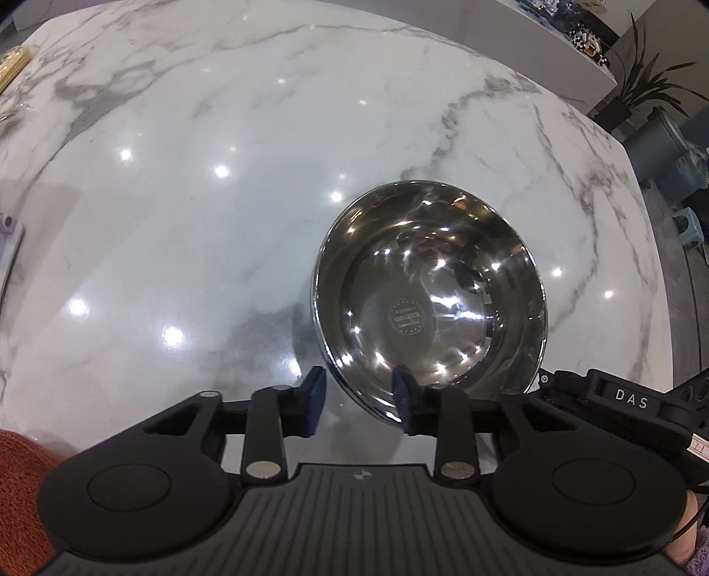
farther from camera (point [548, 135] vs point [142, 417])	point [548, 135]
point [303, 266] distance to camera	20.7 cm
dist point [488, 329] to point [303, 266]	11.8 cm
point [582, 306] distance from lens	26.5 cm
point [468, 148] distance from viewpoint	28.0 cm
